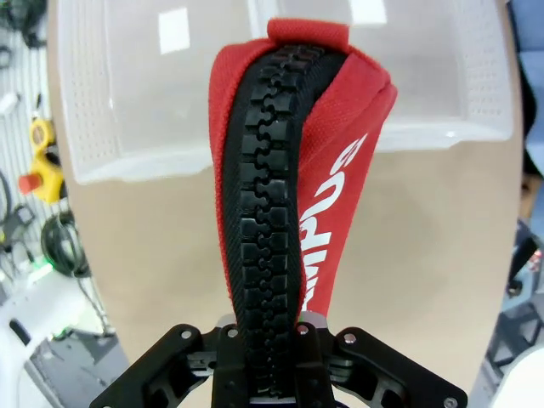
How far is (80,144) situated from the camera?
277 millimetres

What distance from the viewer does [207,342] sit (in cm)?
10.4

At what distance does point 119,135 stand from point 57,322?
454mm

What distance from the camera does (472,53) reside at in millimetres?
233

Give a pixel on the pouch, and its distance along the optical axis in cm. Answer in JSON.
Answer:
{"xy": [340, 186], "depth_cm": 11.9}

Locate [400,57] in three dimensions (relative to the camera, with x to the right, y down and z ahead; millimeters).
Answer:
(131, -156, 270)

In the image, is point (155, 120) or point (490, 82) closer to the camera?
point (490, 82)

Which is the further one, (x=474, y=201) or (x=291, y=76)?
(x=474, y=201)

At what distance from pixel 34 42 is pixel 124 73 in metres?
0.38

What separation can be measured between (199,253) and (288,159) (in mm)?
316

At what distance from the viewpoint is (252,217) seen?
0.08 metres

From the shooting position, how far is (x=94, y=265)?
40.2 cm

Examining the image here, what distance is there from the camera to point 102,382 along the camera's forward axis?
71.14 inches

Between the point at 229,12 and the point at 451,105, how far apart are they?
0.836ft

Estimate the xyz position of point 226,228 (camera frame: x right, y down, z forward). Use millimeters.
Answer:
(-12, 5, 82)

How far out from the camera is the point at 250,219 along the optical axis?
78 mm

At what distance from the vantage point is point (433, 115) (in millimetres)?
283

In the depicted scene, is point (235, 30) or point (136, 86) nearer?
point (235, 30)
